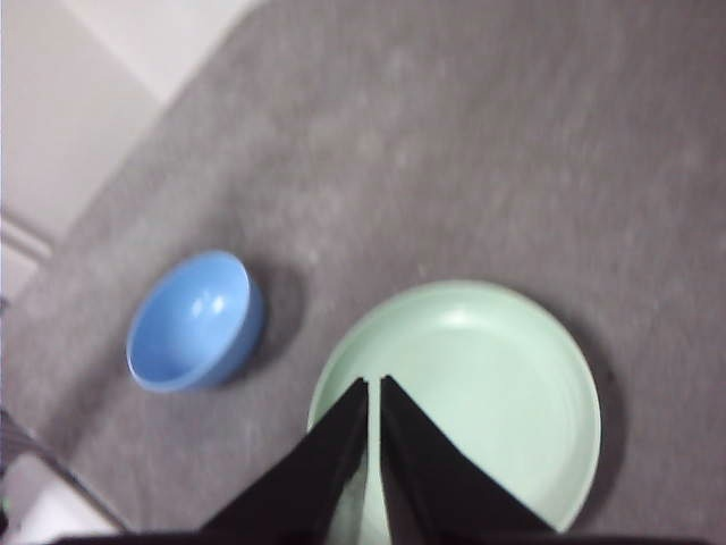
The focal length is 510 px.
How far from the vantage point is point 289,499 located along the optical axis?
0.073 m

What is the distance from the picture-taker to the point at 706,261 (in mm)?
339

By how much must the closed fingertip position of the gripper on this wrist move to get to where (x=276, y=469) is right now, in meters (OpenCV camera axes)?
(-0.016, 0.002, -0.041)

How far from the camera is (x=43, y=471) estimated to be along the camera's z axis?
0.519m

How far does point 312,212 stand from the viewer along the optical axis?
1.781ft

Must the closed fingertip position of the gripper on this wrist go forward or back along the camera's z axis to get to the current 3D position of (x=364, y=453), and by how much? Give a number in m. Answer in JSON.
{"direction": "back", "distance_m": 0.018}

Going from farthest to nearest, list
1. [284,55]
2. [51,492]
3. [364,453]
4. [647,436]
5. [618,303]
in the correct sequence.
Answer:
[284,55], [51,492], [618,303], [647,436], [364,453]

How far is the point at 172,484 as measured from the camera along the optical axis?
440 millimetres

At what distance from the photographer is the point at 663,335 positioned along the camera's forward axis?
1.077 feet

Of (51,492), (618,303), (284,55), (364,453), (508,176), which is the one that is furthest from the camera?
(284,55)

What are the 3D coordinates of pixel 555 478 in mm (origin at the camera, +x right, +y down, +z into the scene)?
(111, 126, 311)

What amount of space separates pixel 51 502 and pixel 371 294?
0.370m

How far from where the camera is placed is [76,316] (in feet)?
2.102

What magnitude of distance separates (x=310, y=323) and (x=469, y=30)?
38.1 cm

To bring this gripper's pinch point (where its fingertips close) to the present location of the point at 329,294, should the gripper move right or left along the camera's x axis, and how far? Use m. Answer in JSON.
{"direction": "left", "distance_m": 0.040}

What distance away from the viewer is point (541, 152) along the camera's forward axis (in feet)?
1.462

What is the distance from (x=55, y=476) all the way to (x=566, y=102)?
1.990 ft

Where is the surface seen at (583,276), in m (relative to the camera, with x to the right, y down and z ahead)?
(0.153, 0.004, 0.371)

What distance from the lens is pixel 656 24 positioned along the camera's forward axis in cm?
46.3

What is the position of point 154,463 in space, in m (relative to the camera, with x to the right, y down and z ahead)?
(-0.195, 0.173, 0.461)

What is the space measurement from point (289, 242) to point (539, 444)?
317mm

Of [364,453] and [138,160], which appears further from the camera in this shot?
[138,160]

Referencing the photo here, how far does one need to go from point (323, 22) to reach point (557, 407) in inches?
25.59

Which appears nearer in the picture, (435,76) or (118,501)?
(118,501)

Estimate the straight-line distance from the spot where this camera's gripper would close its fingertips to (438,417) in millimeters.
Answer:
253

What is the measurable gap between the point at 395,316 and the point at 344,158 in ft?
0.782

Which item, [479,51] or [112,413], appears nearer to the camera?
[112,413]
